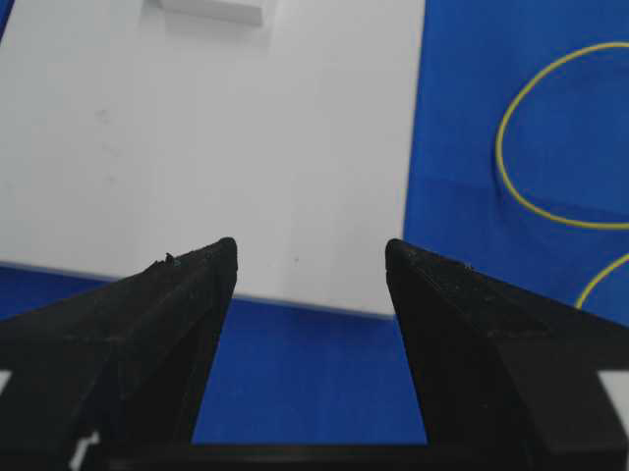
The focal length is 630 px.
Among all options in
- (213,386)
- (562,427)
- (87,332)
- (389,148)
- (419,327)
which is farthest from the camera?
(389,148)

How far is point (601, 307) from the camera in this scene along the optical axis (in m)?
0.31

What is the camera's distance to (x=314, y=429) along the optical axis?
0.28 m

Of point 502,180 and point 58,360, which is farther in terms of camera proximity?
point 502,180

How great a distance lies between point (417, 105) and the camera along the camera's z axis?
0.34 meters

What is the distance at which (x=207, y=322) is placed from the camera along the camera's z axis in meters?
0.14

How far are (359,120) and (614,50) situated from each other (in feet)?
0.53

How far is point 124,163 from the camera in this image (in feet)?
1.01

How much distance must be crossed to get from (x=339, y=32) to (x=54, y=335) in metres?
0.28

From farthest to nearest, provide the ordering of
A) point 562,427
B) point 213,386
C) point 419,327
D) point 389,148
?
1. point 389,148
2. point 213,386
3. point 419,327
4. point 562,427

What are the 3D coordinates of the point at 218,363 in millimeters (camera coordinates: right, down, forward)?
(-39, 61, 290)

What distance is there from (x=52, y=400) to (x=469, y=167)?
0.27m

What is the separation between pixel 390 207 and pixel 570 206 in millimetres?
97

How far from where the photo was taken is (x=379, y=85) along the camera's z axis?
1.071 ft

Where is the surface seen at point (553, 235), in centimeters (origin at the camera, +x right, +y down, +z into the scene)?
(12.7, 0.2, 31.7)

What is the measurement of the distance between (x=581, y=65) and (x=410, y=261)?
270 mm

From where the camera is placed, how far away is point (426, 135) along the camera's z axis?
332 mm

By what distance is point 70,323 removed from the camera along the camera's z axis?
99 mm

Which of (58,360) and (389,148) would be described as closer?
(58,360)

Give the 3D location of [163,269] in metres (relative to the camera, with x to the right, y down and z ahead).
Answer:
(-0.030, 0.008, 0.132)

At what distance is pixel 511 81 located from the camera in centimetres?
34.5

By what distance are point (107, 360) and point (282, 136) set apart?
9.31 inches
